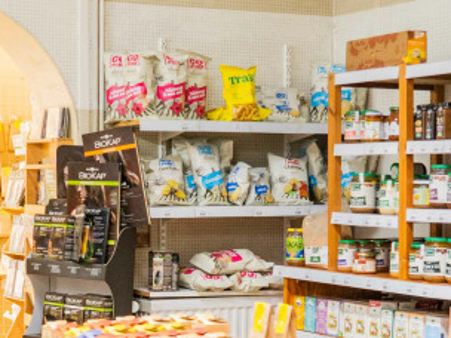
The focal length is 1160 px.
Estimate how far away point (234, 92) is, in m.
5.668
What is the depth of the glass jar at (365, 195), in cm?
514.5
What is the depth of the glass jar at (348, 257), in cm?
521.9
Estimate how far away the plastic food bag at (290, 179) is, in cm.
584.8
